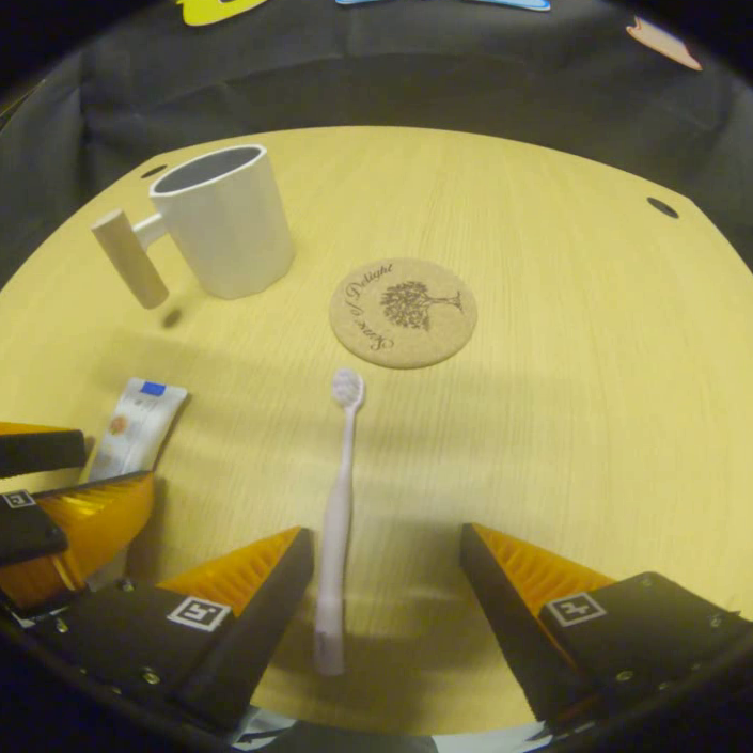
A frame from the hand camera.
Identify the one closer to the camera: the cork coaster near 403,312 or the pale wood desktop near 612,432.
the pale wood desktop
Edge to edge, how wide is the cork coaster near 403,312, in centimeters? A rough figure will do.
9 centimeters
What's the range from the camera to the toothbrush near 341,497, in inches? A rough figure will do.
6 inches
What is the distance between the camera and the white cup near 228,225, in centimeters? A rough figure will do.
17 centimeters
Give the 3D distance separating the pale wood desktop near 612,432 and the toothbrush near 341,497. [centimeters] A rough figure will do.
16 centimeters
